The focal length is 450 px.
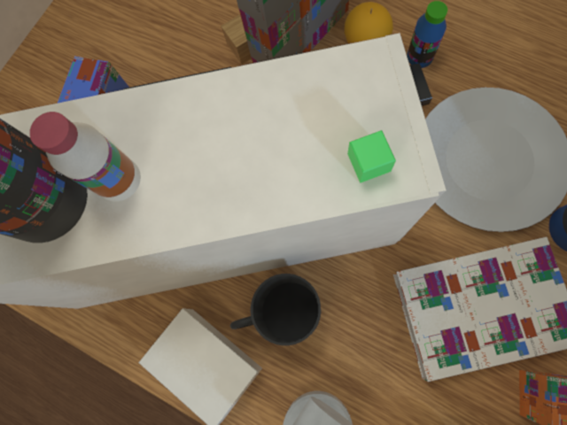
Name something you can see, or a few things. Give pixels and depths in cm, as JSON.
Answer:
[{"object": "mug", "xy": [283, 310], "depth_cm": 66.4}, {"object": "book", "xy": [487, 309], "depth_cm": 61.1}, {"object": "plate", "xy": [499, 158], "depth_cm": 69.3}, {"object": "bottle", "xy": [428, 34], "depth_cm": 66.6}]

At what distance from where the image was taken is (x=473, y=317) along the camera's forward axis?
61.1cm

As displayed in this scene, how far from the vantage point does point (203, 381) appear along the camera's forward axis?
1.974ft

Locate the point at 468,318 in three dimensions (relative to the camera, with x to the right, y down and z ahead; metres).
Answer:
(0.257, 0.147, 0.611)

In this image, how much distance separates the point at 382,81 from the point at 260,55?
1.000 feet

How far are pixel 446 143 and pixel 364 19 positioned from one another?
0.235 metres

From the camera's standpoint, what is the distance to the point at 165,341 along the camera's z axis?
2.030 feet

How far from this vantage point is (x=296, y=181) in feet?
1.438

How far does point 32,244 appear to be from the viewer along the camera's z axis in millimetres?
444

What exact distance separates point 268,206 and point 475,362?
15.00 inches

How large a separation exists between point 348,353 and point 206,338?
20.4cm

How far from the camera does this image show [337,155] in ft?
1.448

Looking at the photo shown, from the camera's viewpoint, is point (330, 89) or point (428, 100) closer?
point (330, 89)

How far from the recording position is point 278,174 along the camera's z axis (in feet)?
1.448

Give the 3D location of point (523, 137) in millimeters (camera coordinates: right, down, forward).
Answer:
(382, -120, 698)

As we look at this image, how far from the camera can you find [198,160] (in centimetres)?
45.2

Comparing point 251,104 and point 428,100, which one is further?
point 428,100
